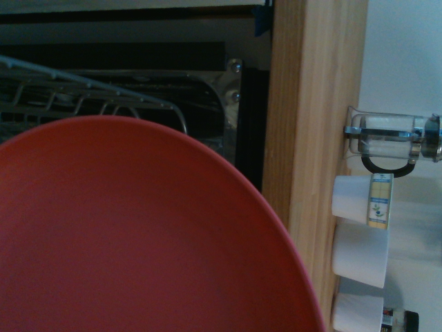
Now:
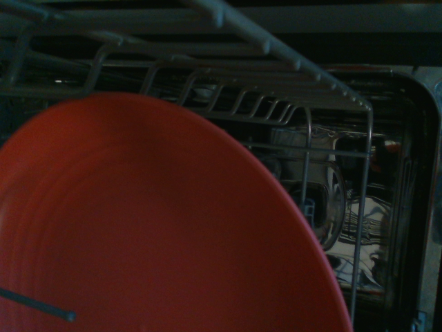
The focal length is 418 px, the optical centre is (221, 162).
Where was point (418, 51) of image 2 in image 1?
[201, 56]
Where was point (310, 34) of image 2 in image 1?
[121, 41]
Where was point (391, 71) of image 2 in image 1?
[187, 75]
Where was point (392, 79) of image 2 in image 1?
[191, 81]
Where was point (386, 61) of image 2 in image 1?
[180, 65]
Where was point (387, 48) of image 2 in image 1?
[179, 53]
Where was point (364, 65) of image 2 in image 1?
[165, 68]
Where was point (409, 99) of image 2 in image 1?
[209, 98]
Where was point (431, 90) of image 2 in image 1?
[217, 89]
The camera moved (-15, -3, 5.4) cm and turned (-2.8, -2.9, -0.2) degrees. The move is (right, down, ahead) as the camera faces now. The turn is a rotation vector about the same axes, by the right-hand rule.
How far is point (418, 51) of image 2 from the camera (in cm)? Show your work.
Match in image 1: (201, 56)
Lens distortion: small
Corrected for the turn = (201, 56) rotated by (2.8, 2.9, 0.2) degrees = (222, 34)
Disparity in x = 222 − 418 = -196 px
Pixels from centre = 222 − 221 = 1 px
Depth = (focal length × move right − pixels from centre × move ahead) ÷ disparity = (418 × (-15) − 1 × 5.4) ÷ (-196) = (-6270 − 5.4) ÷ (-196) = -6275.4 ÷ (-196) = 32.0 cm
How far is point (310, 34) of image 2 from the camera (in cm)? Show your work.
Match in image 1: (121, 41)
Lens distortion: small
Corrected for the turn = (121, 41) rotated by (2.8, 2.9, 0.2) degrees = (142, 20)
Disparity in x = 142 − 310 = -168 px
Pixels from centre = 142 − 221 = -79 px
Depth = (focal length × move right − pixels from centre × move ahead) ÷ disparity = (418 × (-15) − (-79) × 5.4) ÷ (-168) = (-6270 − (-426.6)) ÷ (-168) = -5843.4 ÷ (-168) = 34.8 cm
